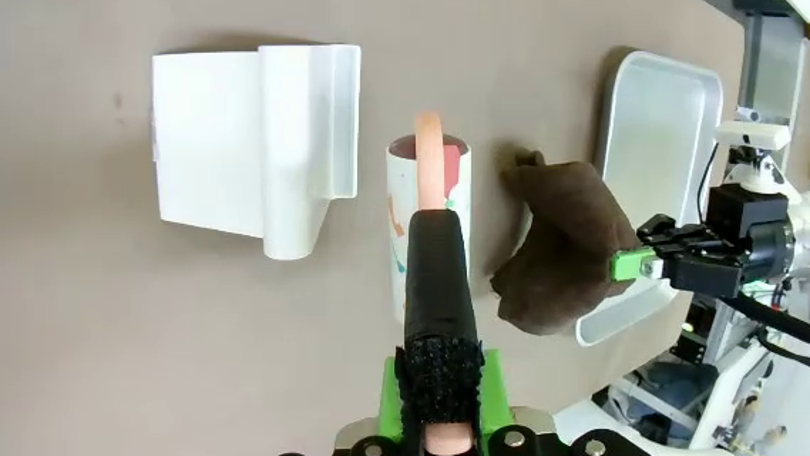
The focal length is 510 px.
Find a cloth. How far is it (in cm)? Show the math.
Position in the image: (555, 280)
Opposite edges: (558, 330), (576, 163)
Span in the image = √((576 - 558)² + (330 - 163)²) = 168 px
Physical span ≈ 14.3 cm
Distance = focal length · physical span / span in the image = 510 · 14.3 / 168 = 43.4 cm
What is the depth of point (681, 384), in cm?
223.2
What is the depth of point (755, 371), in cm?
215.7
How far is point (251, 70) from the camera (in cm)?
24.0
